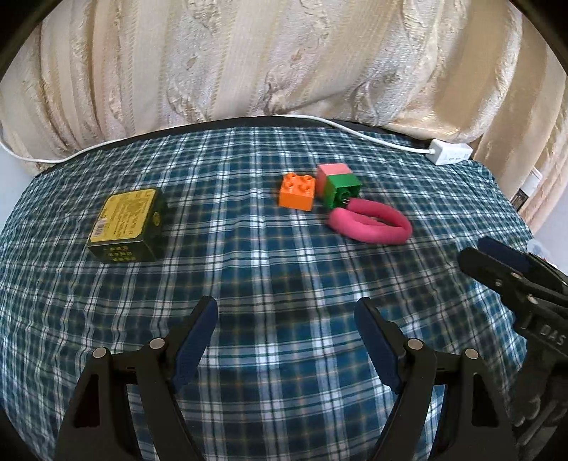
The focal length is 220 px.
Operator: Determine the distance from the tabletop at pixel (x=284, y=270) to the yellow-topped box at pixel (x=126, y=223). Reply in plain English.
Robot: The Euclidean distance from the tabletop at pixel (x=284, y=270) to the yellow-topped box at pixel (x=126, y=223) measures 139 mm.
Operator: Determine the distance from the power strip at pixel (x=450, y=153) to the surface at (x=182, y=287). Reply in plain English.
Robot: The Euclidean distance from the power strip at pixel (x=450, y=153) to the surface at (x=182, y=287) measures 485 mm.
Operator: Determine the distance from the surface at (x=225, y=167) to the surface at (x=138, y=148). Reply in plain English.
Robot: The Euclidean distance from the surface at (x=225, y=167) to the surface at (x=138, y=148) measures 193 mm.
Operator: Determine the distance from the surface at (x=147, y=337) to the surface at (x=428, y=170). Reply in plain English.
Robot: The Euclidean distance from the surface at (x=147, y=337) to the surface at (x=428, y=170) measures 438 mm.
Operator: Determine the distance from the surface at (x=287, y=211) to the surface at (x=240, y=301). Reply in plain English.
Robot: The Euclidean distance from the surface at (x=287, y=211) to the surface at (x=240, y=301) measures 100 mm.
